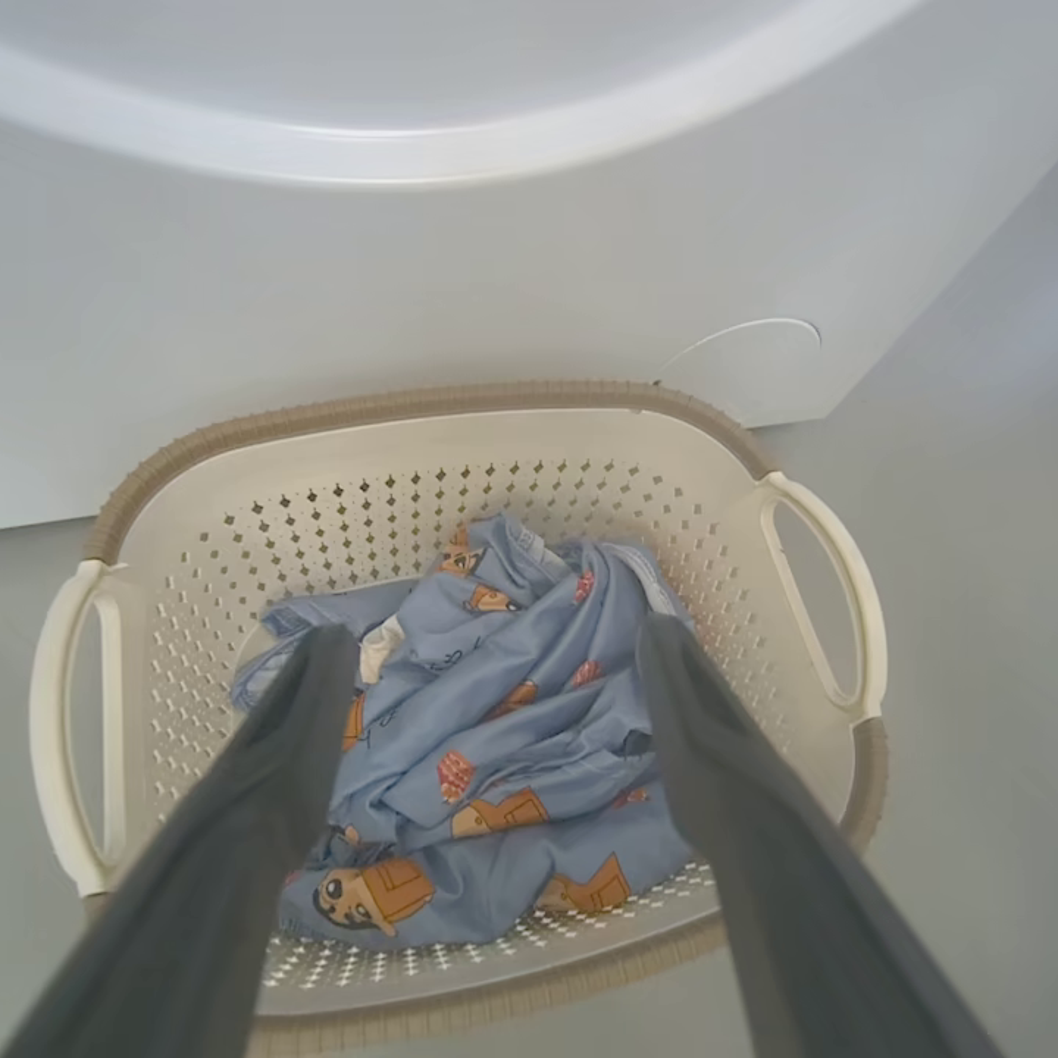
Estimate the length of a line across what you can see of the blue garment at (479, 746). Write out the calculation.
True size: about 16.4 cm
Edge pixels: (439, 566), (517, 917)
Size in pixels = sqrt((517 - 439)^2 + (917 - 566)^2) = 360 px
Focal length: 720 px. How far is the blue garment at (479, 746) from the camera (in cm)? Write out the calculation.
Depth = focal length * true size / size in pixels = 720 * 16.4 / 360 = 32.8 cm
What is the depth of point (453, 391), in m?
0.325
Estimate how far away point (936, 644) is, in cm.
46.3
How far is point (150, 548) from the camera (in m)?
0.282
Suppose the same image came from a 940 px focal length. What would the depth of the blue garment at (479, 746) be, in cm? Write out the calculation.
Depth = focal length * true size / size in pixels = 940 * 16.4 / 360 = 42.8 cm
